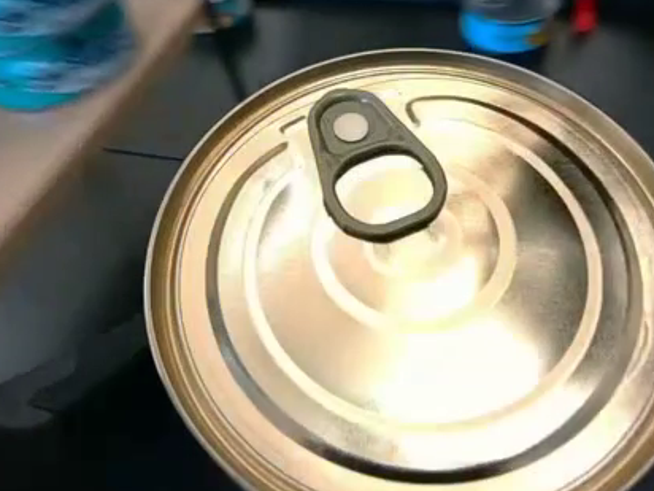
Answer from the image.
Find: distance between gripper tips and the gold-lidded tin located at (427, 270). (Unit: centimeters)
roughly 3.3 centimetres
